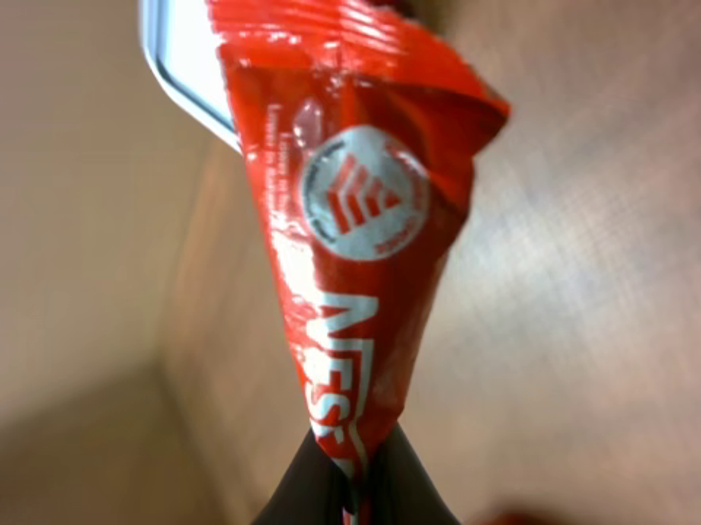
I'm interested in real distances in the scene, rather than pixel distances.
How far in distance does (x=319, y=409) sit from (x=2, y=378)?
784 mm

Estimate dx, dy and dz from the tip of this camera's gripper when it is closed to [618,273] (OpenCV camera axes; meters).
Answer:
(0.107, -0.030, 0.093)

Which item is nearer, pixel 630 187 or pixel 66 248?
pixel 630 187

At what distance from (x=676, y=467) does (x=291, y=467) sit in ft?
0.655

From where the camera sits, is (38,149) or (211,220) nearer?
(38,149)

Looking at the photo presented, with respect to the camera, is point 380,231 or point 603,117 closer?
point 380,231

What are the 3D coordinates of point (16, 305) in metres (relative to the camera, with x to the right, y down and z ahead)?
(-0.366, 0.047, 0.522)

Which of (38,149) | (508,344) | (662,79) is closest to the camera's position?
(662,79)

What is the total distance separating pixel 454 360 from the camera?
0.278 m

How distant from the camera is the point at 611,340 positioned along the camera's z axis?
0.654ft

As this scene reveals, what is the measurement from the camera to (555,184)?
0.644 ft

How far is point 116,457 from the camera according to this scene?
0.848m

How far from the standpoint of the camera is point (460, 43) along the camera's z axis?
8.23 inches

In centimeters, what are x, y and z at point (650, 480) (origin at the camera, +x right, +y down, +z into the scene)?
(13.3, 9.6, 20.5)

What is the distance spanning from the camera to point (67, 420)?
2.751 feet

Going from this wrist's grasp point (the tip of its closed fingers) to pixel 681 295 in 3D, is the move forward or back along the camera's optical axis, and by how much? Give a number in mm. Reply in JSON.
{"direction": "forward", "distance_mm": 78}

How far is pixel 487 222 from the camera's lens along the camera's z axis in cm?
22.9

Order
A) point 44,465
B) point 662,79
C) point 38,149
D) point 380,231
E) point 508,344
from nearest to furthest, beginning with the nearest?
point 380,231 → point 662,79 → point 508,344 → point 38,149 → point 44,465

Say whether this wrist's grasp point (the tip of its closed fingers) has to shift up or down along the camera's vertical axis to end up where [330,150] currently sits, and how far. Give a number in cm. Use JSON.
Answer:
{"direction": "up", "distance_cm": 4.7}

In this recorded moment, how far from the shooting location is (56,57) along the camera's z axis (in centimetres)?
29.7

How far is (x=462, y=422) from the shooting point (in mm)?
291

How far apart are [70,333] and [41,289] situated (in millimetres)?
163

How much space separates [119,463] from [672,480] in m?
0.890

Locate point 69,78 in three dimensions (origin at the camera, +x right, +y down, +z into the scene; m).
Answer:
(-0.187, -0.123, 0.315)

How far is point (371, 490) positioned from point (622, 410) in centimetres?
17.9

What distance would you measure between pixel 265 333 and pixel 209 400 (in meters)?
0.313

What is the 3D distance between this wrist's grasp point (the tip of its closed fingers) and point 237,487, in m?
0.782
